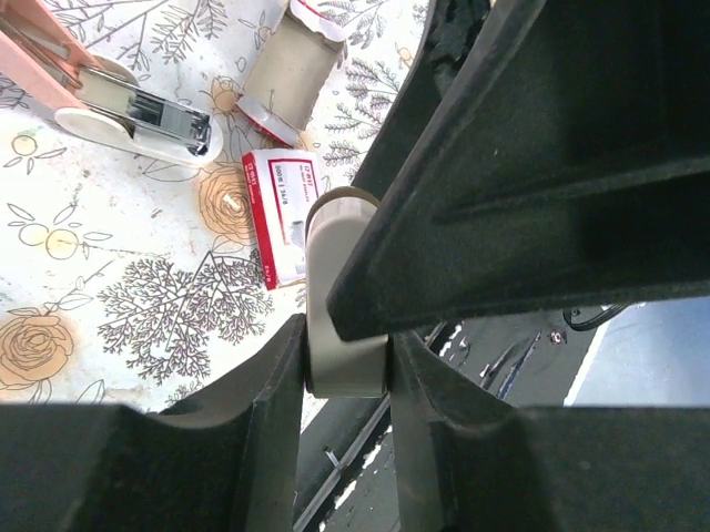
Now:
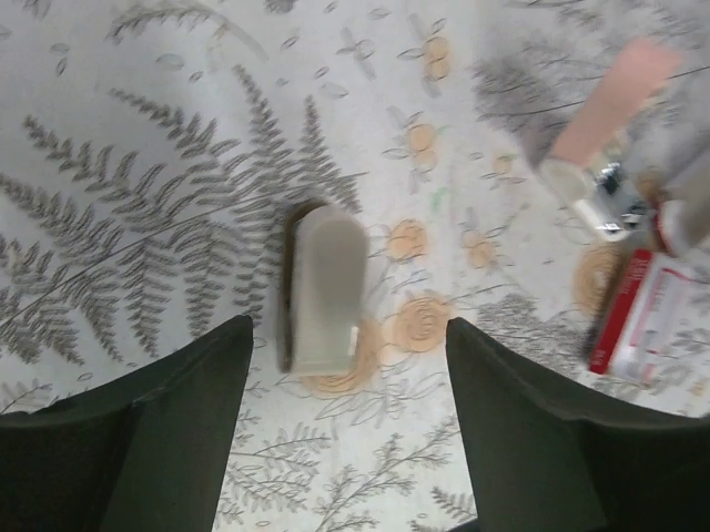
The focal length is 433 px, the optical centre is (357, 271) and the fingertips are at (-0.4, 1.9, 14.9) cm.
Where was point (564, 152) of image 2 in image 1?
[48, 102]
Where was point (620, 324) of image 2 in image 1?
[266, 232]
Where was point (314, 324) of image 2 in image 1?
out of view
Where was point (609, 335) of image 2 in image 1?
[264, 247]
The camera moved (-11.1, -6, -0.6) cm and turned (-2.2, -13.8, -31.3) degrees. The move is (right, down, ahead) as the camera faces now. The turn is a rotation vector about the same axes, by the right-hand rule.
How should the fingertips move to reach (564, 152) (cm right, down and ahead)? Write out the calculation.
Same point in image 1: (48, 102)
Lens distortion: small
Corrected for the turn = (48, 102) rotated by (2.2, 13.8, 31.3) degrees = (296, 2)
Disparity in x = 296 - 564 = -268 px
Pixels from centre = 296 - 357 = -61 px
Depth = (focal length · move right - pixels from centre · move ahead) / disparity = (433 · (-11.1) - (-61) · (-0.6)) / (-268) = (-4806.3 - 36.6) / (-268) = -4842.9 / (-268) = 18.1 cm
Right of the camera = (x - centre x) · depth / focal length = (564 - 357) · 18.1 / 433 = 8.7 cm
Down from the camera = (y - centre y) · depth / focal length = (152 - 271) · 18.1 / 433 = -5.0 cm
From the fingertips = (right, down, depth) - fingertips = (8.7, -5.0, 18.1) - (-0.4, 1.9, 14.9) = (9.1, -6.9, 3.2) cm
Is that point where the fingertips would close? no
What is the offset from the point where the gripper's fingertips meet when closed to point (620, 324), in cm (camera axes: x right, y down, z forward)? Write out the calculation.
Same point in image 1: (266, 232)
Lens distortion: small
Corrected for the turn = (266, 232) rotated by (2.2, 13.8, 31.3) degrees = (404, 203)
Disparity in x = 404 - 620 = -216 px
Pixels from centre = 404 - 357 = 47 px
Depth = (focal length · move right - pixels from centre · move ahead) / disparity = (433 · (-11.1) - 47 · (-0.6)) / (-216) = (-4806.3 - (-28.2)) / (-216) = -4778.1 / (-216) = 22.1 cm
Right of the camera ≈ 13.6 cm
Down from the camera ≈ 2.7 cm
From the fingertips = (right, down, depth) - fingertips = (13.6, 2.7, 22.1) - (-0.4, 1.9, 14.9) = (14.0, 0.8, 7.2) cm
Is that point where the fingertips would close? no
